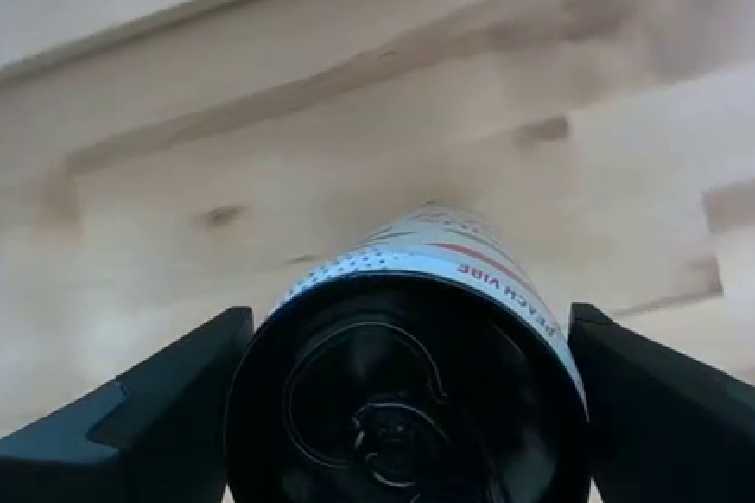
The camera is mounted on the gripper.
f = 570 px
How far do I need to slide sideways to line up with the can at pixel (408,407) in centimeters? Maybe 0.4cm left.
